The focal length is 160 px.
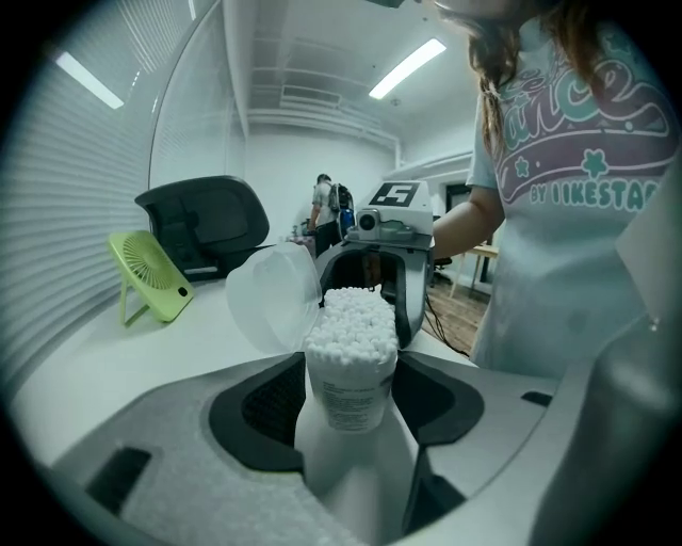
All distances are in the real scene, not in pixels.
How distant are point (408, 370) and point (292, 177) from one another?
9.814ft

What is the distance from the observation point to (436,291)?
88.61 inches

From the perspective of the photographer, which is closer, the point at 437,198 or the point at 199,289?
the point at 199,289

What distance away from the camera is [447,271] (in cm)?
273.1

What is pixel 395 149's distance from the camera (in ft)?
8.701

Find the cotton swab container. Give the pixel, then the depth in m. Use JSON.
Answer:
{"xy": [351, 368], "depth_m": 0.062}

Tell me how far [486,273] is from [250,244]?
3244mm

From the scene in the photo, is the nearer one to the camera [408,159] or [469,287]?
[469,287]

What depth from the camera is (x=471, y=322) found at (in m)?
1.452

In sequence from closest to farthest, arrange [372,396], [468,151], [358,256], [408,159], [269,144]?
[372,396]
[358,256]
[468,151]
[269,144]
[408,159]

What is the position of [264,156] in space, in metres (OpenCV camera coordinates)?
(-1.308, -1.912, 2.084)

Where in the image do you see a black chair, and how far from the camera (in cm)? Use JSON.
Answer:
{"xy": [204, 223], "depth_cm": 28.1}

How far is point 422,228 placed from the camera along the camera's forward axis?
179mm

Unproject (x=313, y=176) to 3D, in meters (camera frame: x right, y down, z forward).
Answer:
(-0.561, -1.708, 2.509)

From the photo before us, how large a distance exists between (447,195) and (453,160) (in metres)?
0.896

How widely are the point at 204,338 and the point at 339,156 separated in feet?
10.911

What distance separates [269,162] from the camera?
2.144m

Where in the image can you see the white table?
(107, 373)

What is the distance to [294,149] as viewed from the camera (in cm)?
224.8

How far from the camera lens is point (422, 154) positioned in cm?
251.8
